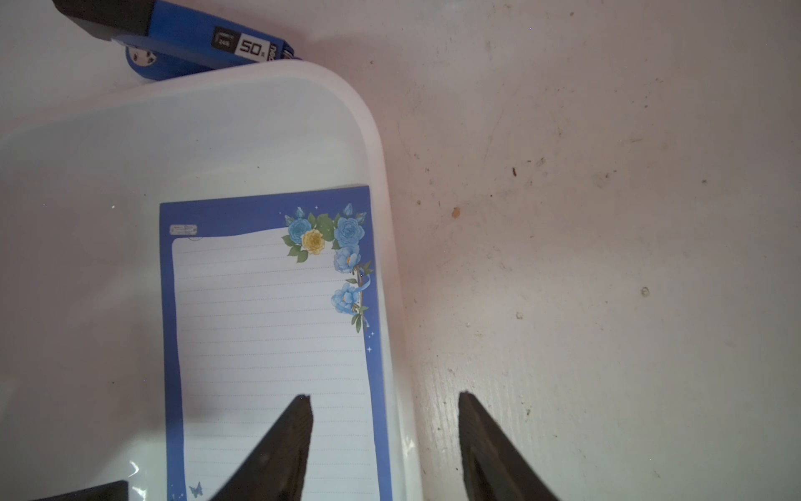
(1) From the gripper's perspective, how far above or below its aim is the blue stapler @ (x=195, y=39)?
Solution: Up by 12.1cm.
(2) The blue stapler @ (x=195, y=39) left of the gripper?
Solution: Yes.
(3) Camera-to-blue stapler @ (x=195, y=39) range?
Solution: 18.1cm.
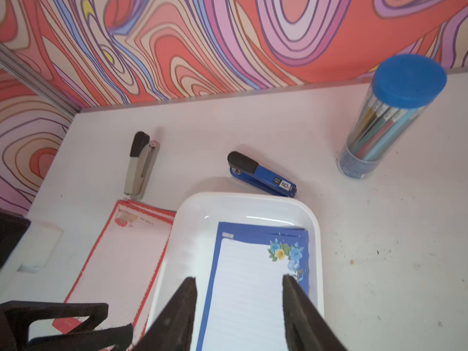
(4) The blue stapler left of the gripper?
Solution: No.
(5) Camera-to-blue stapler range?
Solution: 39.1cm.
